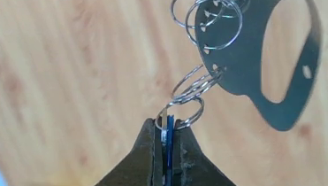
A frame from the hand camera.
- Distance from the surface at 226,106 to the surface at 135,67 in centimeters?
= 12.2
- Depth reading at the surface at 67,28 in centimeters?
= 49.7
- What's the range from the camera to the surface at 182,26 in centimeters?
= 41.8
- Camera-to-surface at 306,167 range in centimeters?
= 43.0
